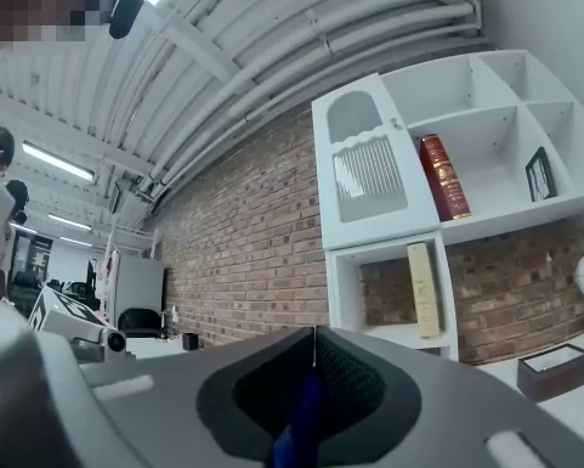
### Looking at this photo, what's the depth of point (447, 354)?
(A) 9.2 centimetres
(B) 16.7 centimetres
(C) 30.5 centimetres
(C) 30.5 centimetres

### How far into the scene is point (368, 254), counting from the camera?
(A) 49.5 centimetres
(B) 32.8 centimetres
(A) 49.5 centimetres

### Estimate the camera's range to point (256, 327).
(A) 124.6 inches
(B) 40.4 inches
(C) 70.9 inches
(B) 40.4 inches

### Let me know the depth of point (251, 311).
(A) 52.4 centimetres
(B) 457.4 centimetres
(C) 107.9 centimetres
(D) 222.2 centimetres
(C) 107.9 centimetres

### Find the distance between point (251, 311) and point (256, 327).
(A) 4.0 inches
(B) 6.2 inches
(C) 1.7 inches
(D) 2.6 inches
(A) 4.0 inches

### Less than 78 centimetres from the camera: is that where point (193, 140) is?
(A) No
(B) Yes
(A) No

